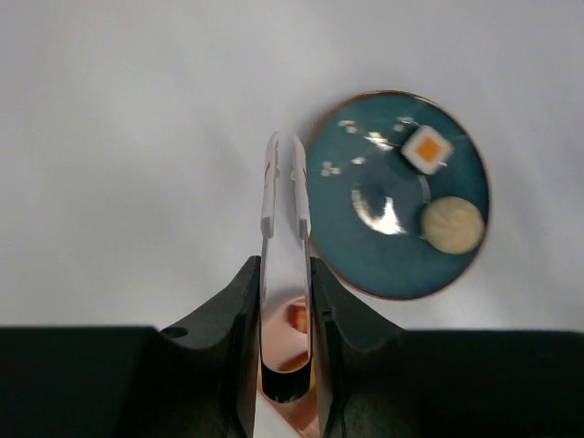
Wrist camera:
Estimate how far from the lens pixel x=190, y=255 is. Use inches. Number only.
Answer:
13.1
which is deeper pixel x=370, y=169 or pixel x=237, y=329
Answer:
pixel x=370, y=169
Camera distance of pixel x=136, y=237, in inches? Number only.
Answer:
12.8
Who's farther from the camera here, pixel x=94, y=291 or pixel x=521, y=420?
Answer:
pixel x=94, y=291
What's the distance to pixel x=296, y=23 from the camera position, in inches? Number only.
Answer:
14.9
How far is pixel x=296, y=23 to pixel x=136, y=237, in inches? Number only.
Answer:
10.9
